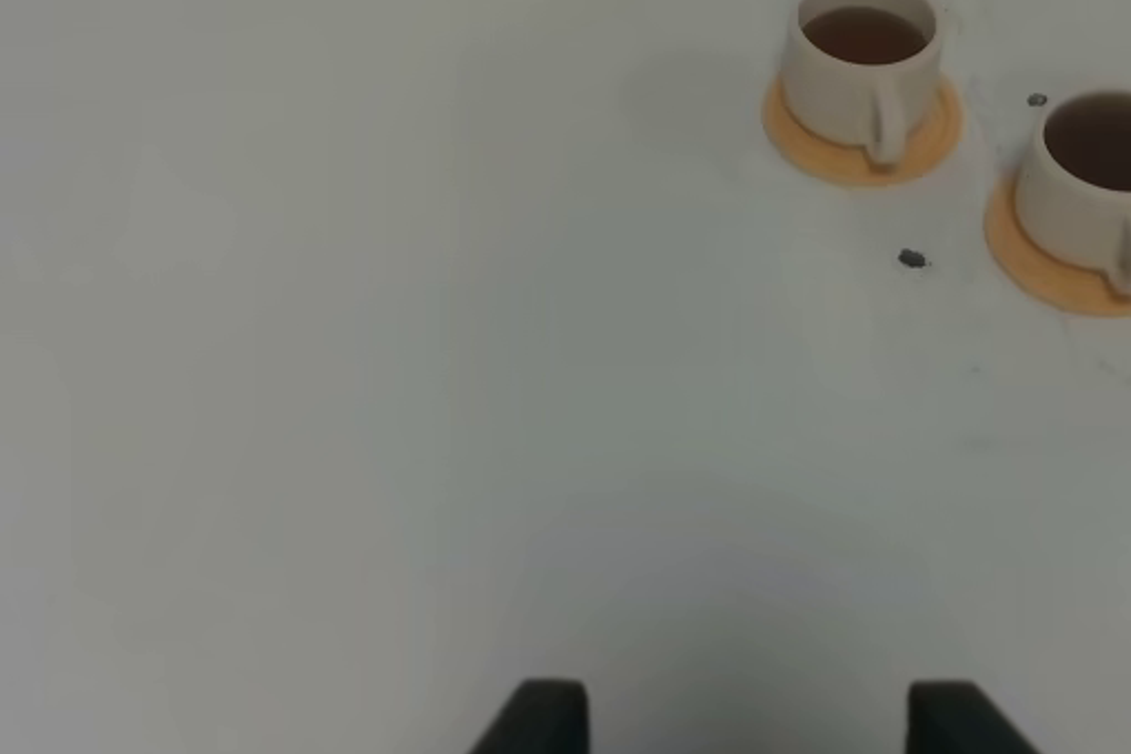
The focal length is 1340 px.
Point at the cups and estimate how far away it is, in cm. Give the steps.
Pixel: (865, 56)
Opposite edges: (791, 23), (933, 96)
Size in pixels = √((933 - 791)² + (96 - 23)²) = 160 px
Actual size ≈ 5.9 cm
Distance from the camera = focal length · actual size / size in pixels = 1340 · 5.9 / 160 = 49.4 cm
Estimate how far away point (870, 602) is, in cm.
40.6
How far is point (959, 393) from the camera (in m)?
0.456
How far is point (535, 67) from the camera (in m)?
0.563
